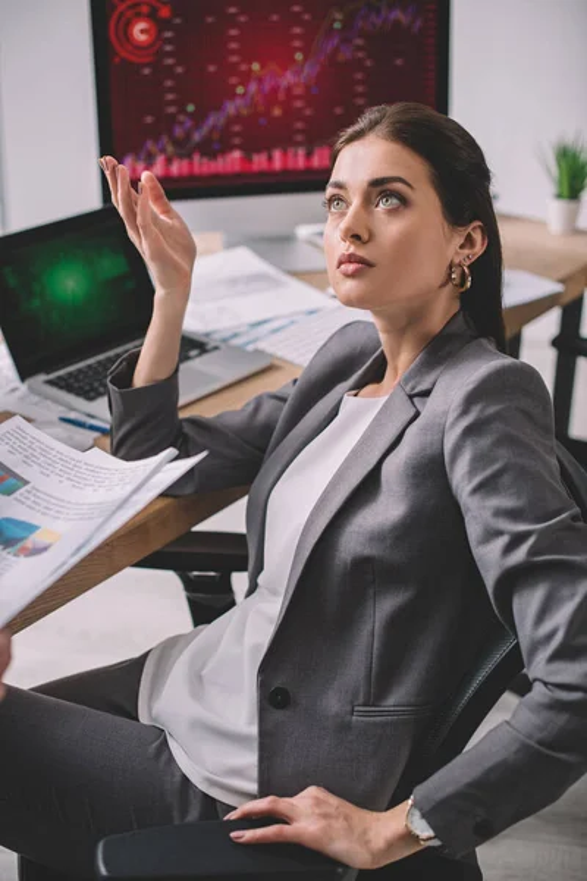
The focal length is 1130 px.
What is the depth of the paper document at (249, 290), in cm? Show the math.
Edge pixels: (184, 329), (327, 296)
Actual size parallel to the image plane ≈ 28.6 cm
Size in pixels = √((327 - 184)² + (329 - 296)²) = 147 px
Distance from the camera = focal length × actual size / size in pixels = 1130 × 28.6 / 147 = 219.9 cm
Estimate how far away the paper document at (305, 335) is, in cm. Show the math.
Edge pixels: (278, 359), (366, 311)
Actual size parallel to the image plane ≈ 17.7 cm
Size in pixels = √((366 - 278)² + (359 - 311)²) = 100 px
Distance from the camera = focal length × actual size / size in pixels = 1130 × 17.7 / 100 = 200.0 cm
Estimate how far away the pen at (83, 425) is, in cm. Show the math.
Edge pixels: (58, 417), (109, 431)
Actual size parallel to the image plane ≈ 7.5 cm
Size in pixels = √((109 - 58)² + (431 - 417)²) = 53 px
Distance from the camera = focal length × actual size / size in pixels = 1130 × 7.5 / 53 = 159.9 cm
